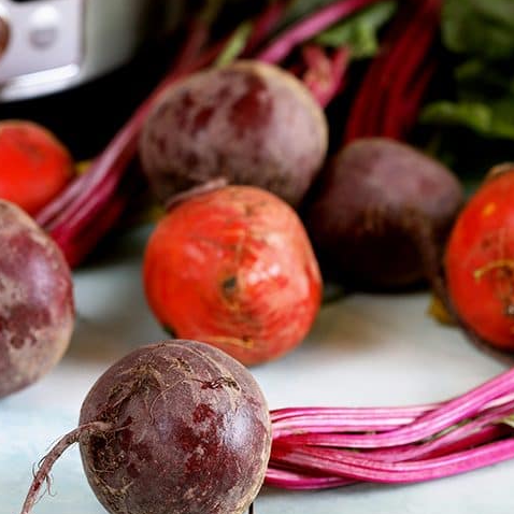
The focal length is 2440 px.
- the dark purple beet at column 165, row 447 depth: 80.6 cm
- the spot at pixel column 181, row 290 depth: 92.0 cm
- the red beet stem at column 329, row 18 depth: 107.1 cm
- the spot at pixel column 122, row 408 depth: 81.4 cm
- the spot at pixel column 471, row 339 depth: 95.3 cm
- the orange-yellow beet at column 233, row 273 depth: 90.8 cm
